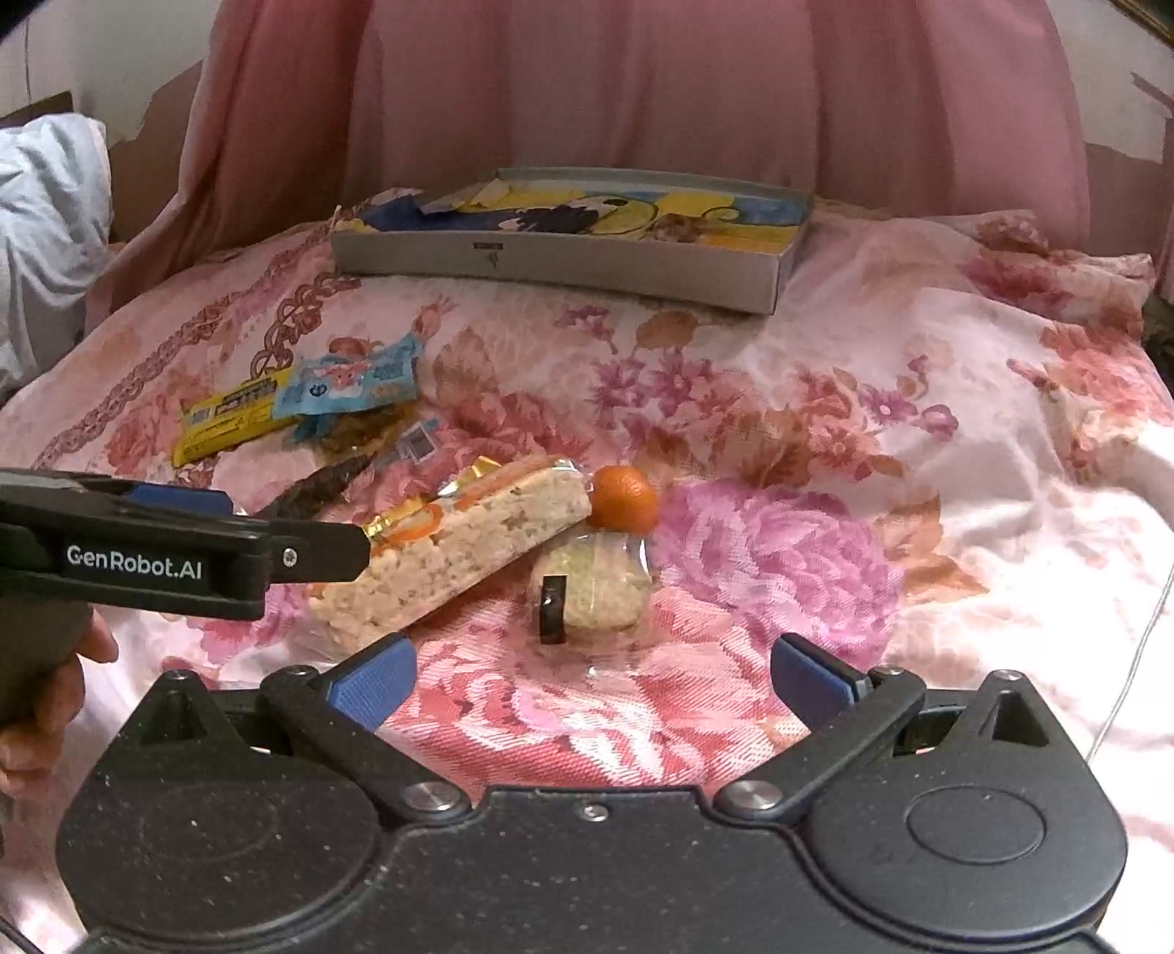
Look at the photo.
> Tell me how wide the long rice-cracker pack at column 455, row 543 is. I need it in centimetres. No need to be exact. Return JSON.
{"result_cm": 4}
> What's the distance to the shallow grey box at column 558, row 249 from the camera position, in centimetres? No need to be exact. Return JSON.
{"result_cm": 30}
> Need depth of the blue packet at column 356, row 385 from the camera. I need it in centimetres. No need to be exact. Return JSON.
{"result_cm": 29}
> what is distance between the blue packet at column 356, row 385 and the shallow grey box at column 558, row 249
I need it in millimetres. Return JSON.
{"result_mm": 144}
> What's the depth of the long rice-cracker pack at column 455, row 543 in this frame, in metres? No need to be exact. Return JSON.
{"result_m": 0.21}
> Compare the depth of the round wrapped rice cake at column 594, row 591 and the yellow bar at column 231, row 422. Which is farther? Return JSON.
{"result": "yellow bar"}
